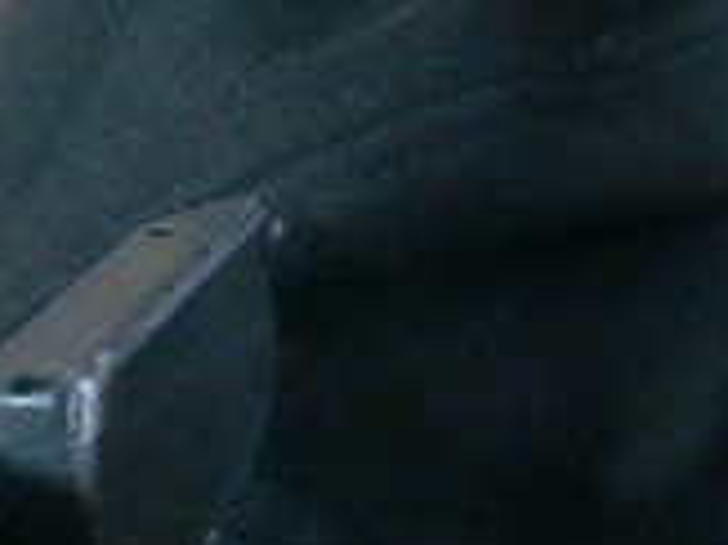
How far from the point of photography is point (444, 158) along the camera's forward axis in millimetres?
121

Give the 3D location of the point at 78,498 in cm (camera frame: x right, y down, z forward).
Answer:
(-1.8, 1.5, 7.0)

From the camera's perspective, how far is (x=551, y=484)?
12.0 cm

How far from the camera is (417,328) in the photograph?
4.89 inches

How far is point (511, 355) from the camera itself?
0.123 m

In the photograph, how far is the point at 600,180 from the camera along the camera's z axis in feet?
0.401

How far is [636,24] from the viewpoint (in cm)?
13.1

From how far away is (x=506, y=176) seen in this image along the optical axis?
12.1 centimetres

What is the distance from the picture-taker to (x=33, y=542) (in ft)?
0.233

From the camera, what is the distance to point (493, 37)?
0.128 meters
